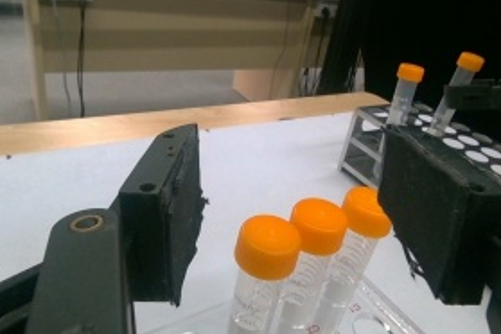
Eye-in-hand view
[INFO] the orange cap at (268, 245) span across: 0.8 in
